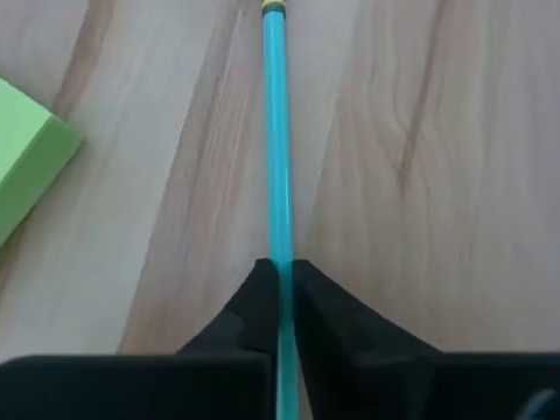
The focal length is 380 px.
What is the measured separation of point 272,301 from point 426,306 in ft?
0.15

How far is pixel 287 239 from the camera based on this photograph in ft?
0.33

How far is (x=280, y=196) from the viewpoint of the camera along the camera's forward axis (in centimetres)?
10.2

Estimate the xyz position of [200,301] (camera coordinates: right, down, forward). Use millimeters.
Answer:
(-22, 25, 103)

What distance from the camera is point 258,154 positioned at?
0.11 m

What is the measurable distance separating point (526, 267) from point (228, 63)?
0.10m

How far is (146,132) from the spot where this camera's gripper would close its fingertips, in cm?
6.0

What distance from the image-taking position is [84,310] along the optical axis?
4.11 inches

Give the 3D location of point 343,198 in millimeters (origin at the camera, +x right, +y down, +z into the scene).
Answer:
(17, -3, 105)

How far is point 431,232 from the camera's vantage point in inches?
4.06

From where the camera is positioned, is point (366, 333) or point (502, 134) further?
point (502, 134)

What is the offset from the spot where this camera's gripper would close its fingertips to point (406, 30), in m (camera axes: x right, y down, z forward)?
(0.034, -0.071, 0.001)

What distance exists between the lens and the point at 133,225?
0.351ft

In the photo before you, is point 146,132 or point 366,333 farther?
point 146,132

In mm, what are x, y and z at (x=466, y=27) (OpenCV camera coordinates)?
(52, -51, 110)

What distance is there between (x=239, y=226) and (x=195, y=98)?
41mm

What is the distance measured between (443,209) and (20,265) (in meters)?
0.12

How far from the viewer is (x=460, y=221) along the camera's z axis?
103 mm

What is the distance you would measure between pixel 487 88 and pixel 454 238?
0.04 m

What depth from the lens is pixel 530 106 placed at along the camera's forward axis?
10.6 centimetres

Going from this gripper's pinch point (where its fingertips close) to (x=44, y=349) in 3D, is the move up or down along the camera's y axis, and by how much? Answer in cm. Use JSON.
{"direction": "down", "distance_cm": 2.1}

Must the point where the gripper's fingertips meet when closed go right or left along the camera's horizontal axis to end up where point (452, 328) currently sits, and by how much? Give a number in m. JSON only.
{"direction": "right", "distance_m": 0.042}

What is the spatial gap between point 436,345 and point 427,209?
0.04 m

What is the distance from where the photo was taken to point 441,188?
105 mm
